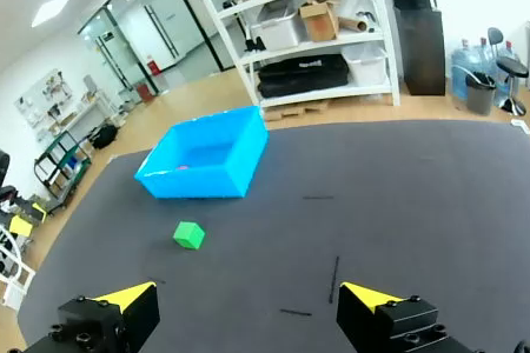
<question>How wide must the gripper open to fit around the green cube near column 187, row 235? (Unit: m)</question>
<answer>0.048 m</answer>
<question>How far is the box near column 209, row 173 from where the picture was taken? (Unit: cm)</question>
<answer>37.1 cm</answer>
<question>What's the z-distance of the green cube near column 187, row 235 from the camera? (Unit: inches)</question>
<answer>13.9 in</answer>
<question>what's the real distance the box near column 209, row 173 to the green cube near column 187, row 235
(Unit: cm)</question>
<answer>9.8 cm</answer>
